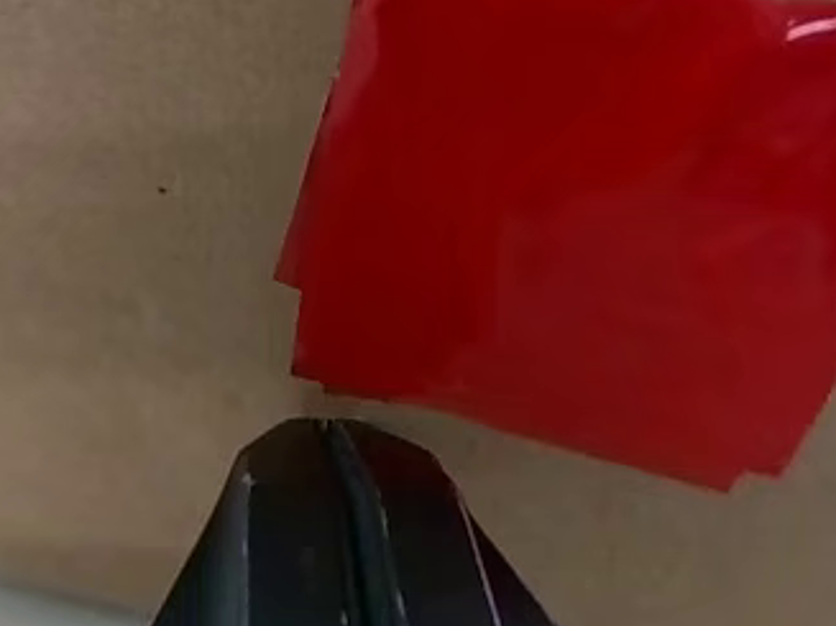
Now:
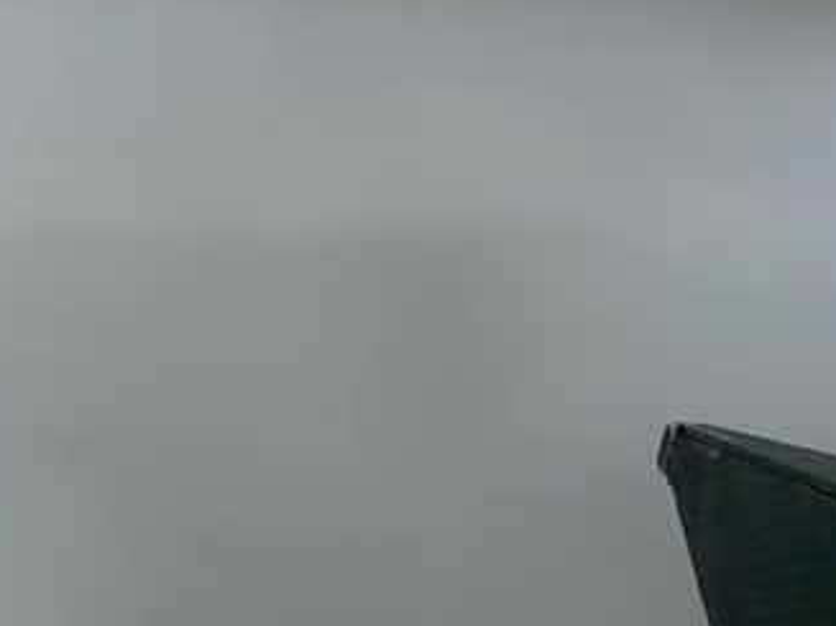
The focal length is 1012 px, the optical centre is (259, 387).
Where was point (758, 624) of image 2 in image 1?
on the gripper
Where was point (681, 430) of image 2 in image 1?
on the gripper
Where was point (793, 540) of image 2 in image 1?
on the gripper
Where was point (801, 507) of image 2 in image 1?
on the gripper
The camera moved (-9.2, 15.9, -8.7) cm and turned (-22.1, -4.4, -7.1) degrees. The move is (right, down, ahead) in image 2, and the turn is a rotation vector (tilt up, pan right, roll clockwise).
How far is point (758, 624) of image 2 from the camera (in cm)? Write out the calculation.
In image 1: it moves with the camera, so can't triangulate
Estimated depth ~ 8.2 cm
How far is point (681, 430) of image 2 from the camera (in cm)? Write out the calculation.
In image 1: it moves with the camera, so can't triangulate
Estimated depth ~ 10.2 cm
